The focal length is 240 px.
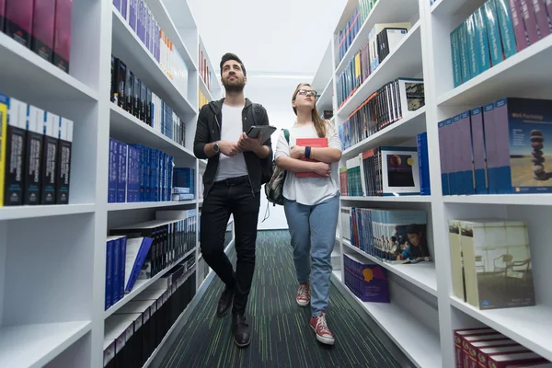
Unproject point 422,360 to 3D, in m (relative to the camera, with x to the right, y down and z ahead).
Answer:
(0.61, 0.73, 0.99)

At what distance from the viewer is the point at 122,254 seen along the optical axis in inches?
36.1

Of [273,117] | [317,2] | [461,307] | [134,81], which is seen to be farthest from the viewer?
[273,117]

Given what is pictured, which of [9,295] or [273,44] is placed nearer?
[9,295]

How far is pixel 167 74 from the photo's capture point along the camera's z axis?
1447mm

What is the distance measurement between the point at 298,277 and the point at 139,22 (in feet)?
5.78

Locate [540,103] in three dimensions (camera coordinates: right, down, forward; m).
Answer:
(0.76, -0.23, 0.68)

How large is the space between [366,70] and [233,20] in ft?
7.61

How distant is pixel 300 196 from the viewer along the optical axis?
4.49 feet

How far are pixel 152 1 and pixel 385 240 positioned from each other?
6.32 ft

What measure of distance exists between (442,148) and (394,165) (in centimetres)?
47

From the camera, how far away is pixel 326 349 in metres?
1.19

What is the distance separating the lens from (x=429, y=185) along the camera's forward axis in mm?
1016

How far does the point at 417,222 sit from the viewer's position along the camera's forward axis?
1.35 m

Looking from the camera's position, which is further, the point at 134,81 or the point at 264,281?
the point at 264,281

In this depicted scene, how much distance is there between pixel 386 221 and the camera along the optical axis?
134cm

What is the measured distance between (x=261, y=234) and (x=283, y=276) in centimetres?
257

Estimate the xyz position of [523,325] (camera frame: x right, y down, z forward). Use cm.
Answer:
(67, 39, 65)

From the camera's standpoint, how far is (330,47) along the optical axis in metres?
2.30

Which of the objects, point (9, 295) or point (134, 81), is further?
point (134, 81)

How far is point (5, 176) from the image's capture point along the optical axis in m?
0.50

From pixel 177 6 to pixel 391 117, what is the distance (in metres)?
1.77

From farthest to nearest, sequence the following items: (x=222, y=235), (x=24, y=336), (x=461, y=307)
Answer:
(x=222, y=235) → (x=461, y=307) → (x=24, y=336)
